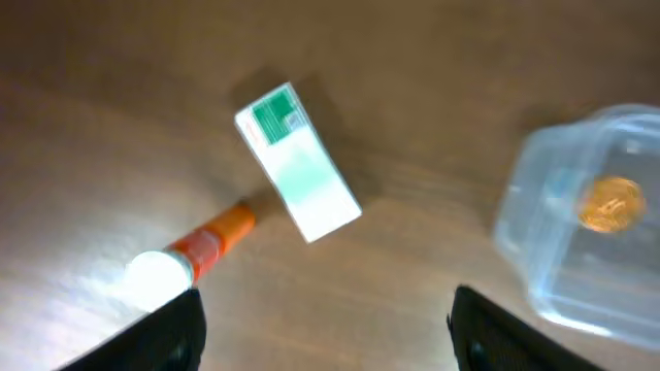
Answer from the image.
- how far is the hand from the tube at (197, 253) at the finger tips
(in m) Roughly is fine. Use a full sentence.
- Distance from the claw tips to the tube at (197, 253) is estimated at 0.14 meters.
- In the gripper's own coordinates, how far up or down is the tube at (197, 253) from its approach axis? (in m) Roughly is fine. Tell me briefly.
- It's 0.06 meters down.
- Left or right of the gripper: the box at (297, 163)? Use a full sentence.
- From the hand's current position, the box at (297, 163) is to the left.
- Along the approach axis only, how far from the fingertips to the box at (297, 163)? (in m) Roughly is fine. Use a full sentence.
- Projected onto the approach axis, the distance from the fingertips to the box at (297, 163) comes to 0.18 meters.
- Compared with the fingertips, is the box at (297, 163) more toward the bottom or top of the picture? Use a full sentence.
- The box at (297, 163) is nearer the top of the picture than the fingertips.
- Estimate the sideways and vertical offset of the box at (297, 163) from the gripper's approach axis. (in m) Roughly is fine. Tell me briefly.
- Move 0.03 meters left and 0.03 meters down.
